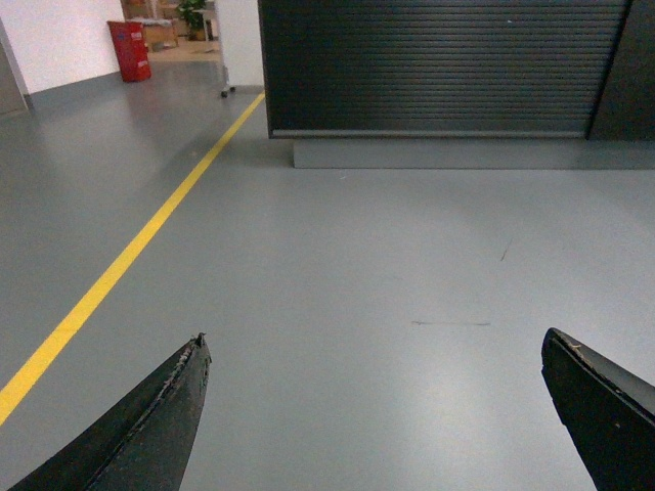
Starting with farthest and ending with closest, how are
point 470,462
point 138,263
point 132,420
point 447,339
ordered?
point 138,263
point 447,339
point 470,462
point 132,420

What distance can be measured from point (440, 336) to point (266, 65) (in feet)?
3.873

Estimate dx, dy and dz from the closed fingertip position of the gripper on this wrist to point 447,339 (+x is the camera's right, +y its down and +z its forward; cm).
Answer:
(23.5, 16.9, 81.4)

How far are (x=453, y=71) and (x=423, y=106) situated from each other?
0.165m

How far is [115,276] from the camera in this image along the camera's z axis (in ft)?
3.706

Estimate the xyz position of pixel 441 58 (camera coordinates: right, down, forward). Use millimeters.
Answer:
(384, -723, 1522)

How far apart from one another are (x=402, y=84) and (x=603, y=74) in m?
0.760

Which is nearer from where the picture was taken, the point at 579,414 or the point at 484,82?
the point at 579,414

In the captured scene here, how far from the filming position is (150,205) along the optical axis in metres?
1.514

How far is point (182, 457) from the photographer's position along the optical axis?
8.7cm

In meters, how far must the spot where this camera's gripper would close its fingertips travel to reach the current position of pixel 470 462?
0.684

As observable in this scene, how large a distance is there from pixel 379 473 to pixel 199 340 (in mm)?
658

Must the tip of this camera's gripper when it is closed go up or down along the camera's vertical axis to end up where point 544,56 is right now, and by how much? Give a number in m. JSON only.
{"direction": "up", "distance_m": 0.754}

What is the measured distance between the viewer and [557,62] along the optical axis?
5.028 ft

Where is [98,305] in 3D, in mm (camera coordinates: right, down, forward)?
(-599, 131, 1025)

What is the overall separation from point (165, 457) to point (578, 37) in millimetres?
1872

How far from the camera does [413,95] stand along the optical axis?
5.197 ft

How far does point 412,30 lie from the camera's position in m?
1.475

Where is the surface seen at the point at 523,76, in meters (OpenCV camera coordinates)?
(0.702, -0.672, 1.553)

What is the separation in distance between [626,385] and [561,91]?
1829mm

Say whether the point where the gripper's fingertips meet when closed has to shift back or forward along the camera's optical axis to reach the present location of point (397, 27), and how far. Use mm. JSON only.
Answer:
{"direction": "forward", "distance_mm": 1369}

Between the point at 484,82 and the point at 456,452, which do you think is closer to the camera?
the point at 456,452

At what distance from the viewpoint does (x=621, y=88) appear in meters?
1.576

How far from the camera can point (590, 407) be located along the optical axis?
82 mm

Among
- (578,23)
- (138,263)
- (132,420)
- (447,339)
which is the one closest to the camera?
(132,420)

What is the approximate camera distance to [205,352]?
3.98 inches

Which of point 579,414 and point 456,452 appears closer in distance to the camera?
point 579,414
